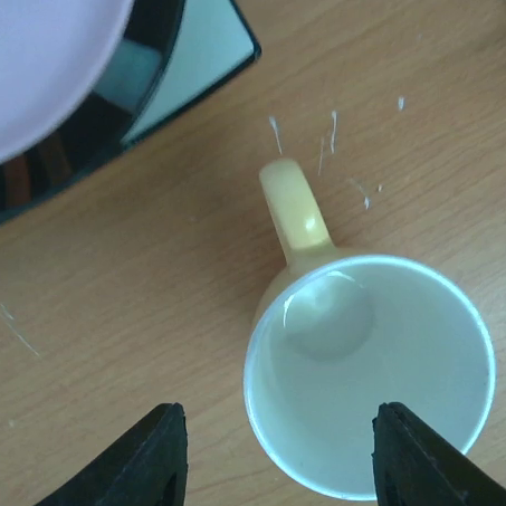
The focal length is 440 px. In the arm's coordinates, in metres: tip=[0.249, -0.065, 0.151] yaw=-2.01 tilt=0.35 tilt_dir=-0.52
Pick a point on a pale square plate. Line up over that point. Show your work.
Pale square plate: pixel (200, 54)
Where the gripper would land: (271, 310)
Offset right in the picture ≈ -0.032 m
Offset up in the picture ≈ 0.124 m
Picture right, in the arm's axes = (cos(yaw), sin(yaw)) = (cos(-2.01), sin(-2.01)) = (-0.425, -0.905)
Picture up, in the arm's axes = (-sin(yaw), cos(yaw)) = (0.905, -0.425)
Move = offset right × picture right + offset up × picture up = -0.032 × (-0.425, -0.905) + 0.124 × (0.905, -0.425) = (0.126, -0.024) m
Target = tip + move = (0.249, -0.065) + (0.126, -0.024) = (0.375, -0.089) m
Length of the move = √(0.126² + (-0.024)²) = 0.128 m
Lined up before the move (within 0.02 m)? 0.128 ≥ 0.02, so no
